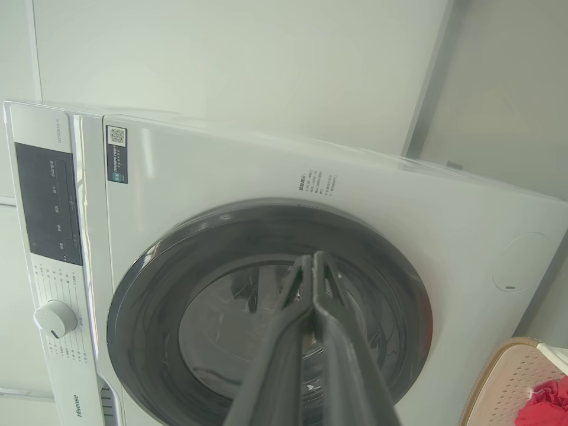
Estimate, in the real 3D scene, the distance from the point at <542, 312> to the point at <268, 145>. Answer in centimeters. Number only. 54.7
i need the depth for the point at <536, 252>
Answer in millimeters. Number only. 433
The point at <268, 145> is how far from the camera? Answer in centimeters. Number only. 36.5
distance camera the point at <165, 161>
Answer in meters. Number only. 0.370
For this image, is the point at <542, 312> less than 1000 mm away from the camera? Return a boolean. True
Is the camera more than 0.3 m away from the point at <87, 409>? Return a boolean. True
